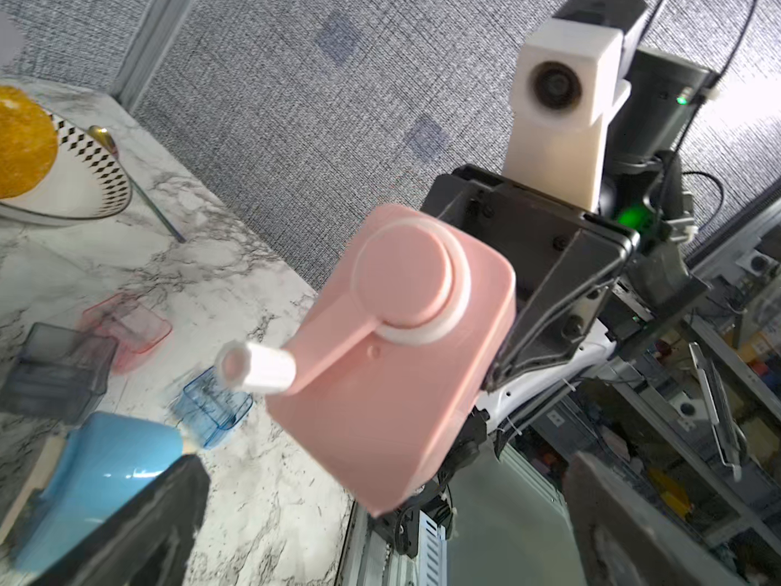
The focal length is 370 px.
**Measure how far the pink sharpener is from the gripper's fingertips.
A: 2.9 centimeters
B: 5.5 centimeters
C: 1.6 centimeters
D: 10.3 centimeters**
A

**How far must I translate sideways so my jaws align with the pink tray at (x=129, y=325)?
A: 24.8 centimeters to the left
B: 24.8 centimeters to the right**
A

**In gripper-forward terms, how far away is the pink tray from the tips?
A: 56.9 centimeters
B: 87.7 centimeters
C: 36.9 centimeters
D: 24.0 centimeters**
D

